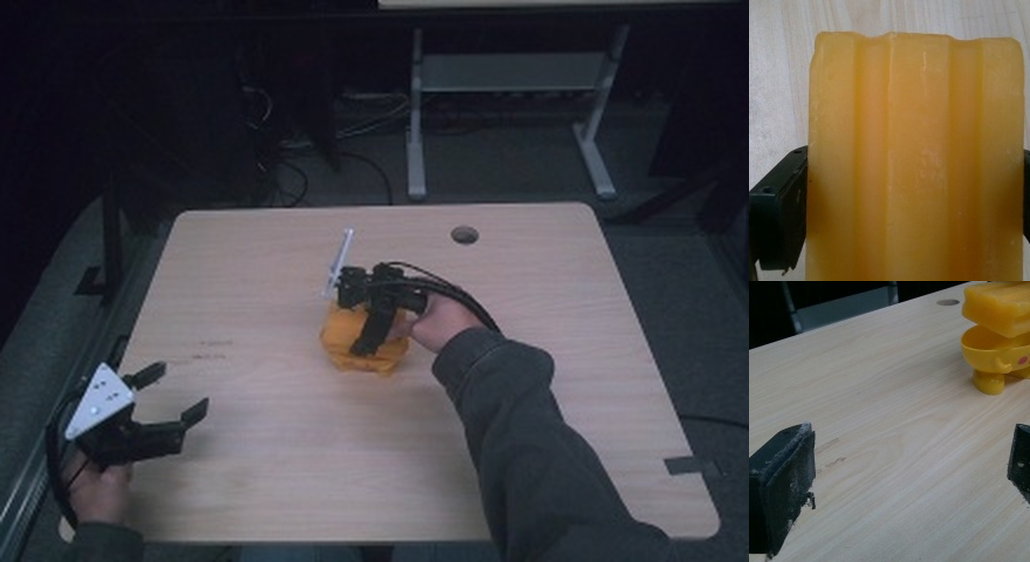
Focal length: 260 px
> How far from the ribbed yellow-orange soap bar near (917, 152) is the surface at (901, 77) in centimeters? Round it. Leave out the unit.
2
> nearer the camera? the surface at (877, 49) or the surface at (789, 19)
surface at (877, 49)
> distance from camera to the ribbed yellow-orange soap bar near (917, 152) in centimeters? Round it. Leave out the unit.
8
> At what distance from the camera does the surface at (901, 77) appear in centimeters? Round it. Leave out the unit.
8
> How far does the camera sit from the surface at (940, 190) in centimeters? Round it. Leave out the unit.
8
